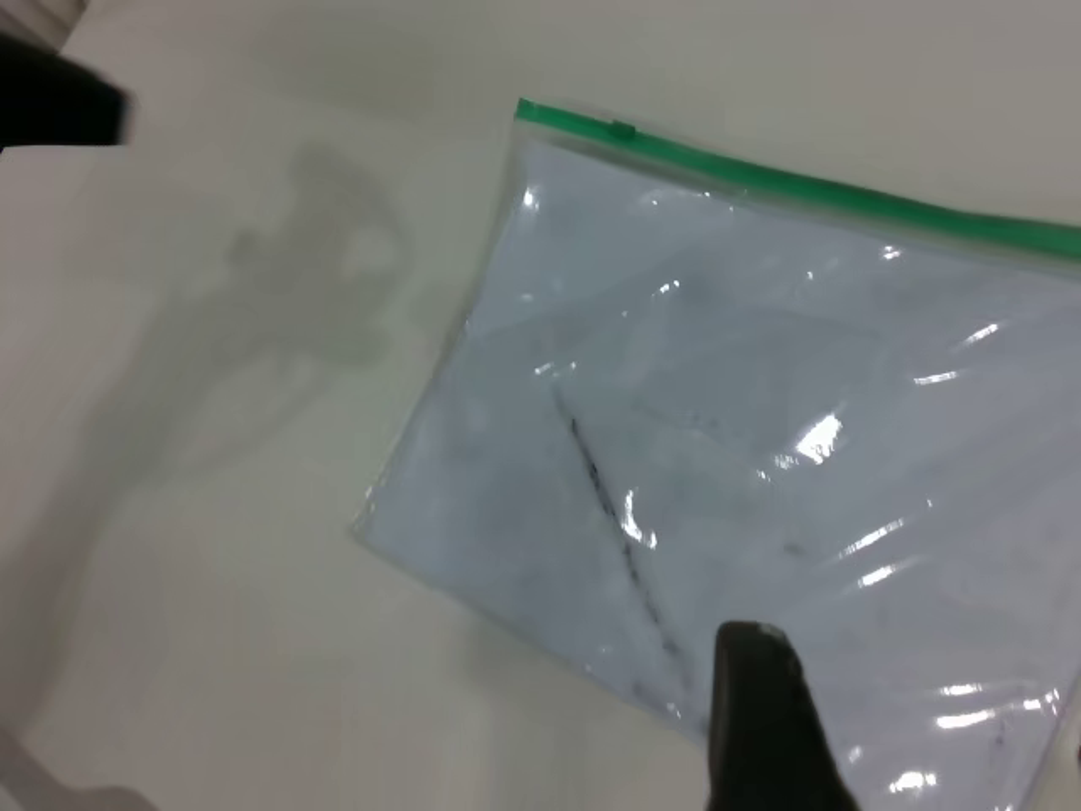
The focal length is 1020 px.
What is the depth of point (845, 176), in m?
0.425
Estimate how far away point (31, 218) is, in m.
0.686
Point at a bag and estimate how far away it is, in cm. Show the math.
Position in the image: (727, 438)
Opposite edges: (686, 733), (813, 180)
Apparent size = √((813 − 686)² + (733 − 180)²) = 567 px
Real size ≈ 23.0 cm
Depth = focal length × real size ÷ apparent size = 1020 × 23.0 ÷ 567 = 41.4 cm
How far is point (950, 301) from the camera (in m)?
0.389
